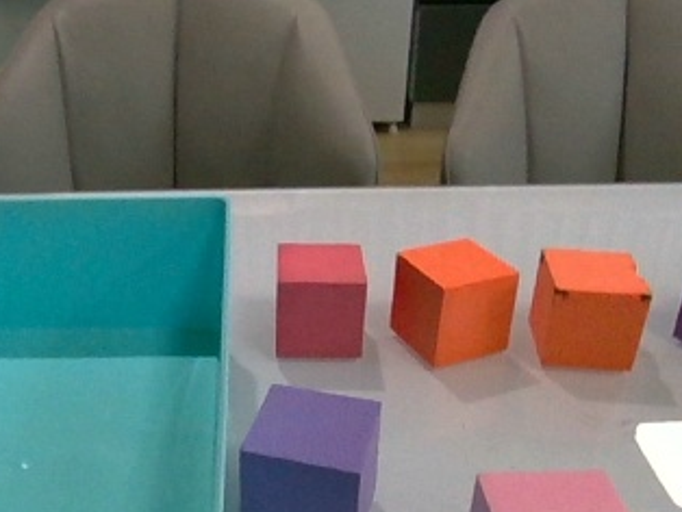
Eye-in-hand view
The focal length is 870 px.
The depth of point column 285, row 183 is 1.022 metres.
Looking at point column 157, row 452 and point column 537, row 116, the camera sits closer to point column 157, row 452.
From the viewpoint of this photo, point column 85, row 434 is 0.505 metres away.
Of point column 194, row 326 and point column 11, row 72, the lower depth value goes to point column 194, row 326.
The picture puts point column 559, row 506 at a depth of 0.382 metres.
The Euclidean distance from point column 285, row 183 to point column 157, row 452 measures 0.566 metres.
